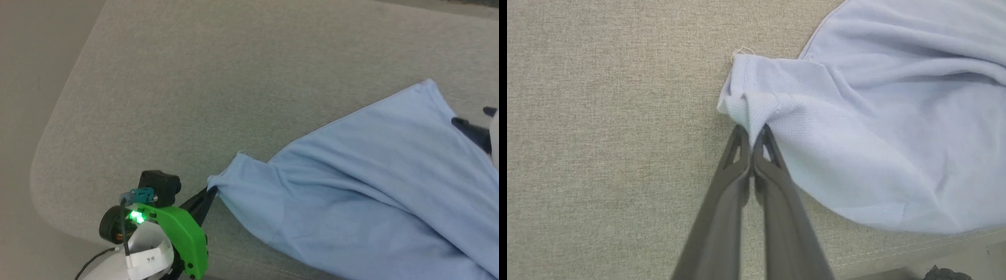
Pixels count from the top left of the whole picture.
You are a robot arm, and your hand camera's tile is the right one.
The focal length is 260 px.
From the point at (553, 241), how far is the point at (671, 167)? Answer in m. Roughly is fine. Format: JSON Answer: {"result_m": 0.08}
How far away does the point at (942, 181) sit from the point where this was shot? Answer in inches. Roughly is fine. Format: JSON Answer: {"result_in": 9}
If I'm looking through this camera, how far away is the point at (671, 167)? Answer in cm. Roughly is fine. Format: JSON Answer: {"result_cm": 17}
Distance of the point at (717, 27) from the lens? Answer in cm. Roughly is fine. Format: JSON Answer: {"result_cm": 19}
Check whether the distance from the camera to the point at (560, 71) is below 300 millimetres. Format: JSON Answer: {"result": true}
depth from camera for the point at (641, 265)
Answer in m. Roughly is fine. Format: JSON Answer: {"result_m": 0.17}
